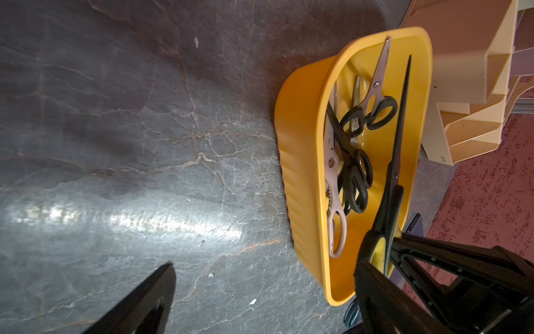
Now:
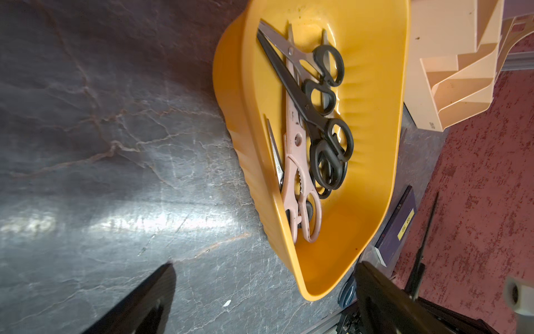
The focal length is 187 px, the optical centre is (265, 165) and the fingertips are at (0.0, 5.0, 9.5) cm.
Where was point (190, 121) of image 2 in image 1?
[251, 141]
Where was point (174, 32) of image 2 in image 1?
[252, 76]
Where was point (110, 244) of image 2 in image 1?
[182, 233]
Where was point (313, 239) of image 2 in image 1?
[336, 255]
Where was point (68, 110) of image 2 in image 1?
[178, 129]
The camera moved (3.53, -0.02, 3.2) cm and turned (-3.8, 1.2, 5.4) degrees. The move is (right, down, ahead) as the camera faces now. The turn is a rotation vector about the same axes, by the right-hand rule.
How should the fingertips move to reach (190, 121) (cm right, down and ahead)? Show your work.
In image 1: (251, 141)
Lens distortion: small
Corrected for the turn = (251, 141) rotated by (3.8, -1.2, -5.4) degrees = (244, 130)
Parallax in x = 244 - 190 = 54 px
Pixels from centre = 244 - 265 = -21 px
Depth = (focal length · move right - pixels from centre · move ahead) / parallax = (187 · 3.53 - (-21) · 3.2) / 54 = (660.11 - (-67.2)) / 54 = 727.31 / 54 = 13.5 cm
Right of the camera ≈ -5.4 cm
Down from the camera ≈ -3.0 cm
From the fingertips = (right, down, depth) - fingertips = (-5.4, -3.0, 13.5) - (0.0, 5.0, 9.5) = (-5.4, -8.0, 4.0) cm
If I closed now, would that point be between the fingertips? no
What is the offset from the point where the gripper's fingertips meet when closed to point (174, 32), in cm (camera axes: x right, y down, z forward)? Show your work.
In image 1: (252, 76)
Lens distortion: small
Corrected for the turn = (252, 76) rotated by (3.8, -1.2, -5.4) degrees = (238, 62)
Parallax in x = 238 - 174 = 64 px
Pixels from centre = 238 - 265 = -27 px
Depth = (focal length · move right - pixels from centre · move ahead) / parallax = (187 · 3.53 - (-27) · 3.2) / 64 = (660.11 - (-86.4)) / 64 = 746.51 / 64 = 11.7 cm
Right of the camera ≈ -5.7 cm
Down from the camera ≈ -7.8 cm
From the fingertips = (right, down, depth) - fingertips = (-5.7, -7.8, 11.7) - (0.0, 5.0, 9.5) = (-5.7, -12.8, 2.2) cm
If I closed now, would that point be between the fingertips? no
